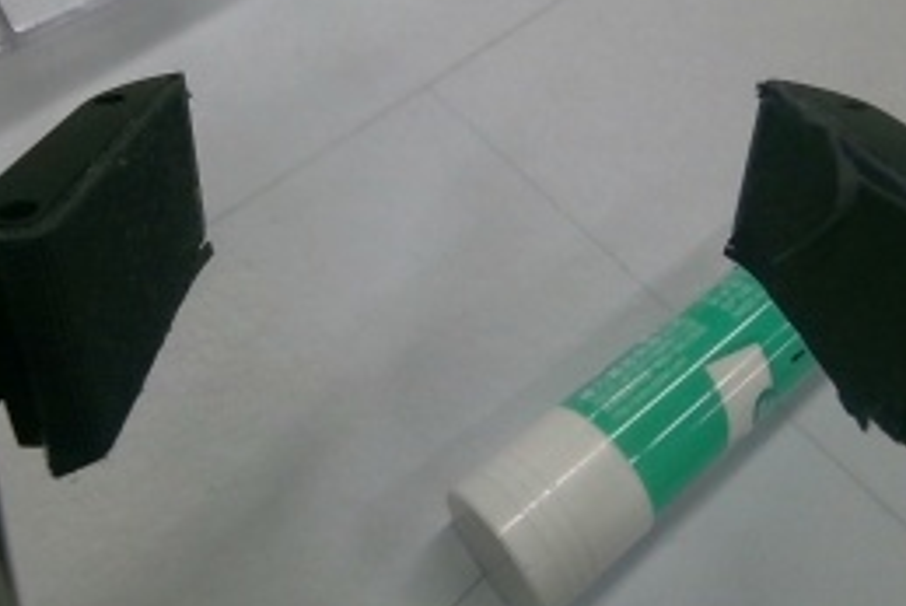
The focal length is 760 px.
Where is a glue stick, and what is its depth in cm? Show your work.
Pixel: (631, 443)
Opposite edges: (588, 388), (677, 500)
Apparent size = √((677 - 588)² + (500 - 388)²) = 143 px
Real size ≈ 2.5 cm
Depth = focal length × real size / apparent size = 760 × 2.5 / 143 = 13.3 cm
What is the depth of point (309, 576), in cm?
13.5
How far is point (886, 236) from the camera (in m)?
0.08
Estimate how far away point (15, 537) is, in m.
0.14
